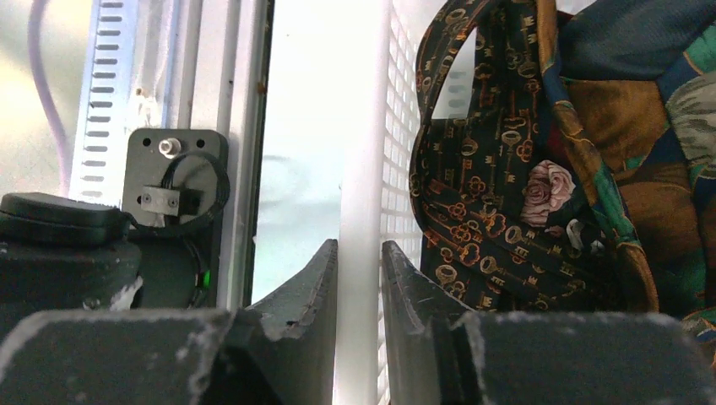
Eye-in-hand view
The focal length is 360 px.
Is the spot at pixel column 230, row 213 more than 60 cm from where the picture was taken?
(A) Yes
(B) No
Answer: (B) No
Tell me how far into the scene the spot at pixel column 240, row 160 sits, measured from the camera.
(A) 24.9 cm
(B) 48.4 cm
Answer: (A) 24.9 cm
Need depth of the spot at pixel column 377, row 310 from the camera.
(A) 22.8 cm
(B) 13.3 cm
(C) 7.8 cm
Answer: (B) 13.3 cm
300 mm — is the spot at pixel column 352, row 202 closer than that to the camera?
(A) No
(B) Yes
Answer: (B) Yes
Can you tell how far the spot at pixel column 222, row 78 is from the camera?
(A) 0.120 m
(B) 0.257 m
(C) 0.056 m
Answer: (B) 0.257 m
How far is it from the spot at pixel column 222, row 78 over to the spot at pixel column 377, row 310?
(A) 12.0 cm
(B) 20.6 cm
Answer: (B) 20.6 cm
